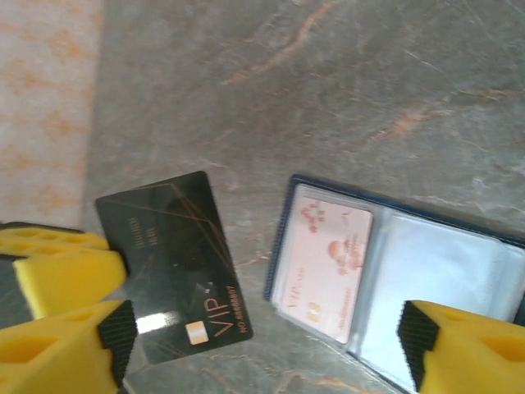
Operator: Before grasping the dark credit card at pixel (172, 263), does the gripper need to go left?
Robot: Yes.
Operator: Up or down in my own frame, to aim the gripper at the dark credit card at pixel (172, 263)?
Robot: Down.
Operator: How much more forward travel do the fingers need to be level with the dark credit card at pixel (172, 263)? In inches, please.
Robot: Approximately 2.0 in.
